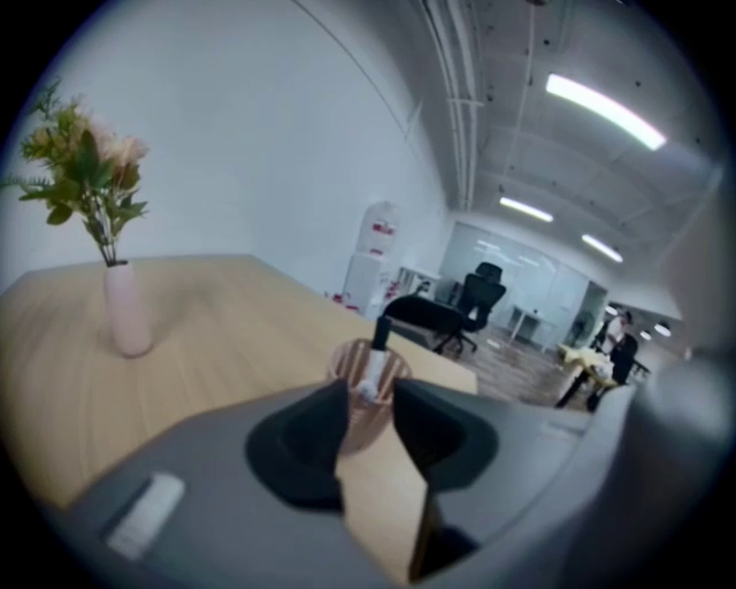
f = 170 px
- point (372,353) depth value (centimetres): 18.5
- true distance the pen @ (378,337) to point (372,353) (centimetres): 1.9
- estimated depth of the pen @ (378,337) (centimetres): 18.9
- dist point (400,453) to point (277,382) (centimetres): 17.7
